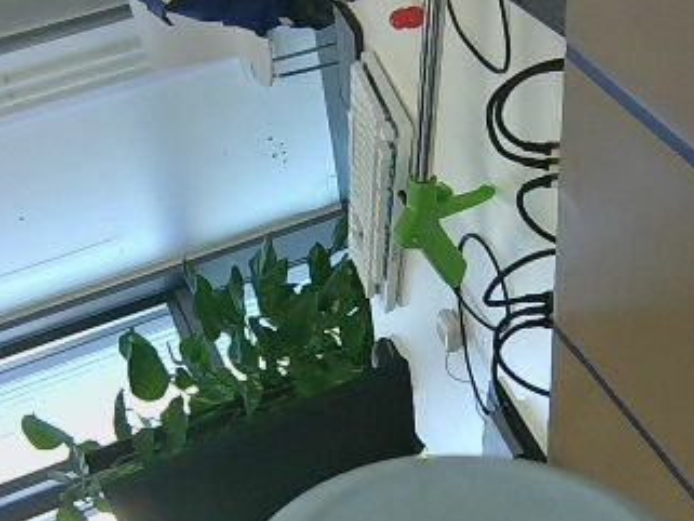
With pixel column 398, row 437 as zero, what's the depth of pixel column 455, row 377? Tell me briefly.
The extra depth of pixel column 455, row 377 over pixel column 398, row 437 is 273 mm.
With pixel column 591, row 405 as zero, what's the depth of pixel column 11, row 89? Tell me briefly.
The extra depth of pixel column 11, row 89 over pixel column 591, row 405 is 2775 mm.
With pixel column 498, row 481 as zero, what's the depth of pixel column 511, row 353? Tell me briefly.
The extra depth of pixel column 511, row 353 over pixel column 498, row 481 is 847 mm.
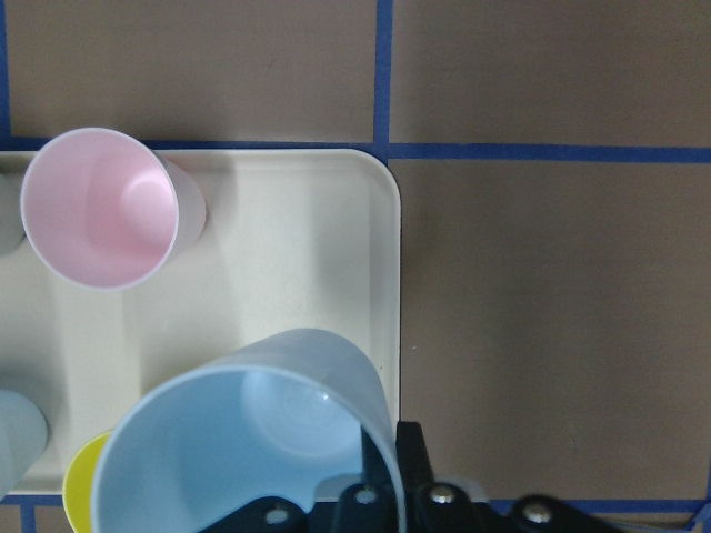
With pixel column 302, row 459 as zero, what's the depth of pixel column 416, row 250? Tell me briefly.
The extra depth of pixel column 416, row 250 over pixel column 302, row 459 is 130 mm.
With pixel column 41, row 162 as zero, what's the depth of pixel column 188, row 33? Tell me briefly.
The extra depth of pixel column 188, row 33 over pixel column 41, row 162 is 72 mm.
With pixel column 61, row 198 as zero, what's the depth of pixel column 340, row 239? Tell me briefly.
The extra depth of pixel column 340, row 239 over pixel column 61, row 198 is 66 mm.
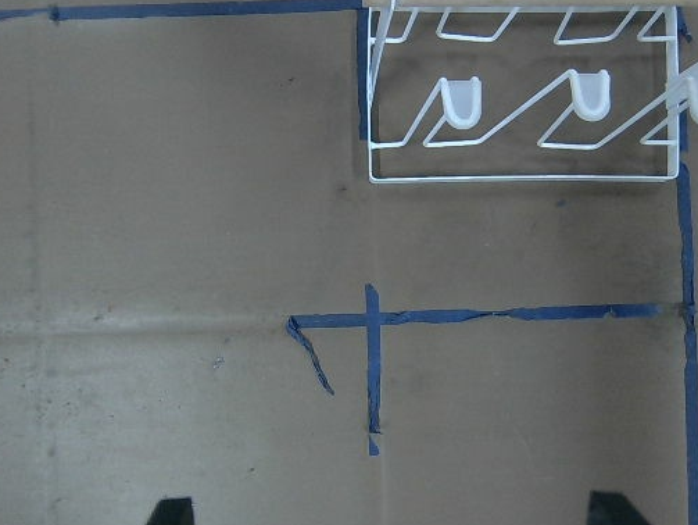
With pixel column 633, row 514 as zero, what's the depth of pixel column 623, row 11? Tell me briefly.
The extra depth of pixel column 623, row 11 over pixel column 633, row 514 is 366 mm.
